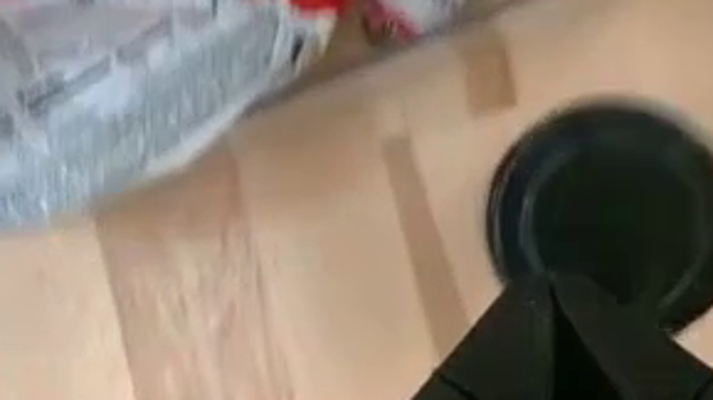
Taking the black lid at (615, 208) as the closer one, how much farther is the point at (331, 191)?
4.5 inches
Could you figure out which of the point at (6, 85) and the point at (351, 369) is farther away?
the point at (351, 369)
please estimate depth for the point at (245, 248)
9.8 inches
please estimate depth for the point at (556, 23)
9.3 inches
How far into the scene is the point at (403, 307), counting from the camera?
9.6 inches
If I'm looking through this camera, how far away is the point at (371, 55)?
9.6 inches
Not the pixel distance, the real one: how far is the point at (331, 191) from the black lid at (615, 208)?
4.9 inches
